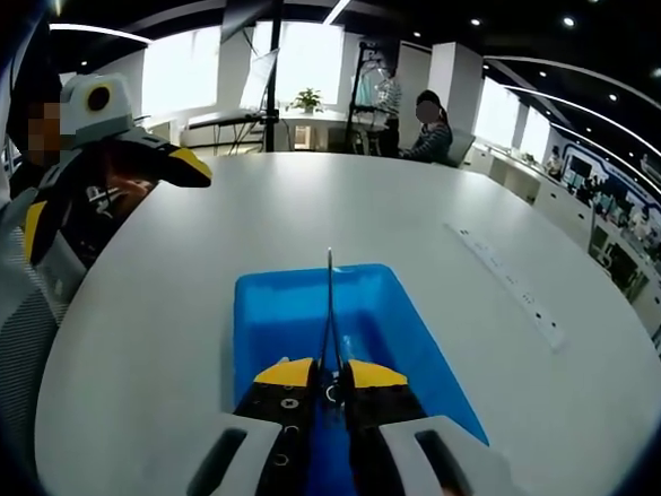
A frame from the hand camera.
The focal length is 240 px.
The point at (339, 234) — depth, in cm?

The depth is 32.5 cm.

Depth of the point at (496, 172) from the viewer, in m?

2.293 m from the camera.

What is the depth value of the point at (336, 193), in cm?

The depth is 44.2 cm.

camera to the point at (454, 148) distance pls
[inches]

70.9 in or so.

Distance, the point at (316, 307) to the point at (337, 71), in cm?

About 442.5 cm apart.

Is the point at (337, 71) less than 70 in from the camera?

no

